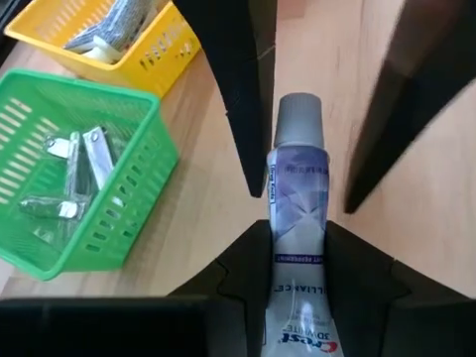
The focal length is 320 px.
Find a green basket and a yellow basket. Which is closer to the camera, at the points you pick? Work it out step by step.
Green basket: pixel (56, 170), depth: about 25.6 cm
Yellow basket: pixel (145, 50), depth: about 22.2 cm
Comparison: 22.2 < 25.6
Answer: yellow basket
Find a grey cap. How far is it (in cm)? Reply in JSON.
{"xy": [299, 121], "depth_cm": 10.3}
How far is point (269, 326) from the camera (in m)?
0.09
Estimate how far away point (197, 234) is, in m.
0.21
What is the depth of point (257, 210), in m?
0.20
